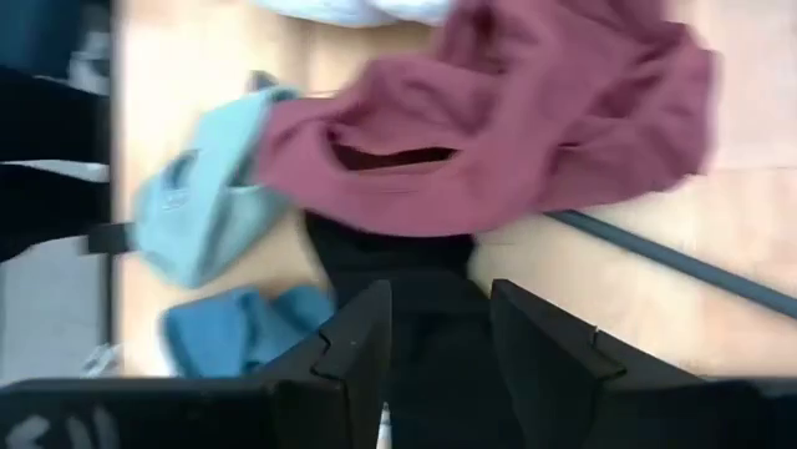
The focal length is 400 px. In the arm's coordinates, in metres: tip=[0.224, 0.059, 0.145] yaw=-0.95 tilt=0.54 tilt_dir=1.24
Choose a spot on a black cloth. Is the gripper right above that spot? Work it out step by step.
Black cloth: at (429, 281)
Where the gripper would land: (494, 273)
Offset right in the picture ≈ -0.028 m
Offset up in the picture ≈ -0.002 m
Picture right, in the arm's axes = (cos(yaw), sin(yaw)) = (cos(-0.95), sin(-0.95)) = (0.582, -0.813)
Picture up, in the arm's axes = (-sin(yaw), cos(yaw)) = (0.813, 0.582)
Move = offset right × picture right + offset up × picture up = -0.028 × (0.582, -0.813) + (-0.002) × (0.813, 0.582) = (-0.018, 0.022) m
Target = tip + move = (0.224, 0.059) + (-0.018, 0.022) = (0.206, 0.081) m
Length of the move = √((-0.018)² + 0.022²) = 0.028 m
Lined up (within 0.02 m)? 0.028 ≥ 0.02, so no
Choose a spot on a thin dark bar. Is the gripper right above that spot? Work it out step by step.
Thin dark bar: at (674, 255)
Where the gripper would land: (494, 273)
Offset right in the picture ≈ 0.096 m
Offset up in the picture ≈ 0.011 m
Picture right, in the arm's axes = (cos(yaw), sin(yaw)) = (cos(-0.95), sin(-0.95)) = (0.582, -0.813)
Picture up, in the arm's axes = (-sin(yaw), cos(yaw)) = (0.813, 0.582)
Move = offset right × picture right + offset up × picture up = 0.096 × (0.582, -0.813) + 0.011 × (0.813, 0.582) = (0.065, -0.072) m
Target = tip + move = (0.224, 0.059) + (0.065, -0.072) = (0.289, -0.013) m
Length of the move = √(0.065² + (-0.072)²) = 0.097 m
Lined up (within 0.02 m)? 0.097 ≥ 0.02, so no
